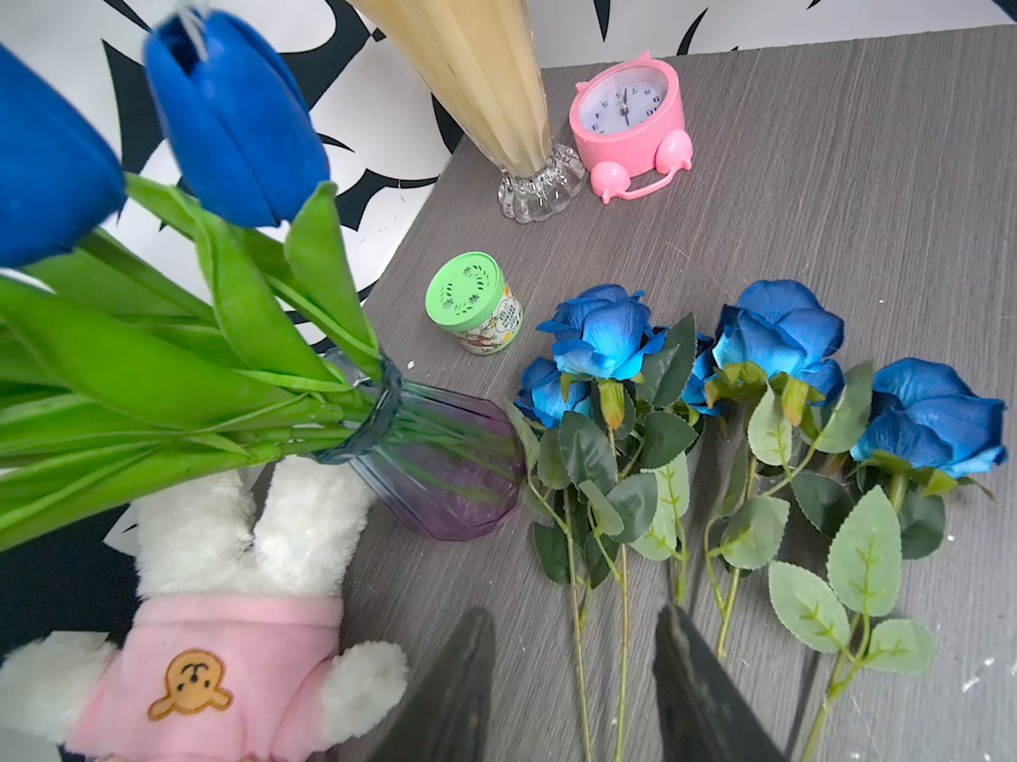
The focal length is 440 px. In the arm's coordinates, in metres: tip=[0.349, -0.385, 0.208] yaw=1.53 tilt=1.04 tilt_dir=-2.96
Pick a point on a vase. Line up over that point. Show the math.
Vase: pixel (432, 450)
Spot straight below the gripper: (685, 648)
Error right in the image ~ -0.111 m
Error up in the image ~ 0.088 m
Image right, in the arm's axes = (cos(yaw), sin(yaw)) = (cos(1.53), sin(1.53)) = (0.041, 0.999)
Image up, in the arm's axes = (-sin(yaw), cos(yaw)) = (-0.999, 0.041)
Move = error right * image right + error up * image up = -0.111 * (0.041, 0.999) + 0.088 * (-0.999, 0.041) = (-0.092, -0.107) m
Target = tip + move = (0.349, -0.385) + (-0.092, -0.107) = (0.257, -0.492) m
Distance to move = sqrt((-0.092)**2 + (-0.107)**2) = 0.141 m
Already lined up (within 0.02 m)? 0.141 >= 0.02, so no
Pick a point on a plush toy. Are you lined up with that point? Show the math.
Plush toy: pixel (229, 690)
Spot straight below the gripper: (685, 648)
Error right in the image ~ -0.248 m
Error up in the image ~ -0.019 m
Image right, in the arm's axes = (cos(yaw), sin(yaw)) = (cos(1.53), sin(1.53)) = (0.041, 0.999)
Image up, in the arm's axes = (-sin(yaw), cos(yaw)) = (-0.999, 0.041)
Move = error right * image right + error up * image up = -0.248 * (0.041, 0.999) + (-0.019) * (-0.999, 0.041) = (0.009, -0.249) m
Target = tip + move = (0.349, -0.385) + (0.009, -0.249) = (0.358, -0.634) m
Distance to move = sqrt(0.009**2 + (-0.249)**2) = 0.249 m
Lined up (within 0.02 m)? 0.249 >= 0.02, so no
